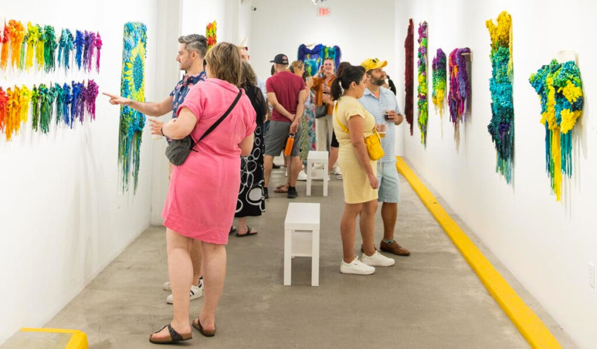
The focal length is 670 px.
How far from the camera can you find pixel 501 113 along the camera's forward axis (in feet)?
15.4

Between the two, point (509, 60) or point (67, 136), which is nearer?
point (67, 136)

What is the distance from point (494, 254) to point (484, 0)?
2024 mm

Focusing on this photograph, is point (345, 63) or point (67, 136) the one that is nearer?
point (67, 136)

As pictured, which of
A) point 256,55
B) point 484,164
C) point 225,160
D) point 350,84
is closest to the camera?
point 225,160

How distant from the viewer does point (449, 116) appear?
22.7ft

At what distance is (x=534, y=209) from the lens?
160 inches

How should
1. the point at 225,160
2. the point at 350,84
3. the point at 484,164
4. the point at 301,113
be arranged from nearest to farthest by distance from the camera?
the point at 225,160
the point at 350,84
the point at 484,164
the point at 301,113

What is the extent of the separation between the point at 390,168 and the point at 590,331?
6.79 ft

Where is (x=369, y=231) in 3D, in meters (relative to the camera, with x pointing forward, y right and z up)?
(4.74, 0.50, -0.40)

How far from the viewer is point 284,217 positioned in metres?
6.51

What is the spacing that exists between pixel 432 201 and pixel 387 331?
3.81 metres

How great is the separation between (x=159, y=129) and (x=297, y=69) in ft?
15.8

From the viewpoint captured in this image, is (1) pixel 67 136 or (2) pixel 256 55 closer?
(1) pixel 67 136

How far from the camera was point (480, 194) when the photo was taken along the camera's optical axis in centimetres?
557

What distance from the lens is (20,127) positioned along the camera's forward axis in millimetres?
3131

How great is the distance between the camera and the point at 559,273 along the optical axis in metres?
3.60

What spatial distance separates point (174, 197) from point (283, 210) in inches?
147

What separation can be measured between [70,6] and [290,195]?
168 inches

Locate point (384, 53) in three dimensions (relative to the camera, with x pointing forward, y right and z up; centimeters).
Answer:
(1279, 164, 231)

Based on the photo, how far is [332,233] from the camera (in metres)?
5.91

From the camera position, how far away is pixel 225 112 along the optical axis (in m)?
3.22

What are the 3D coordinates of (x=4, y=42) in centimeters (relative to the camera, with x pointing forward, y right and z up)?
(291, -127, 57)
